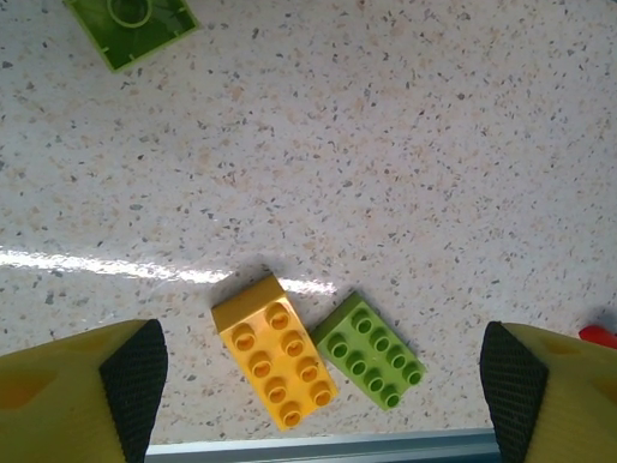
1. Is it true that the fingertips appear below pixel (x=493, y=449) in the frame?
No.
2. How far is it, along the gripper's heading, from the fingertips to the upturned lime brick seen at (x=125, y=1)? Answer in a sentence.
I'd say 8.6 centimeters.
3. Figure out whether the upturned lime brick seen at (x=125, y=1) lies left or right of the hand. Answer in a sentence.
I'm going with left.
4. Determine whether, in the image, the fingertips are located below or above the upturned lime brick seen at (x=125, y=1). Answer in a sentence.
The fingertips appear below the upturned lime brick seen at (x=125, y=1) in the image.
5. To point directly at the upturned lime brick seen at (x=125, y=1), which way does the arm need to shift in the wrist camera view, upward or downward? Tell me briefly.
Up, toward the upturned lime brick seen at (x=125, y=1).
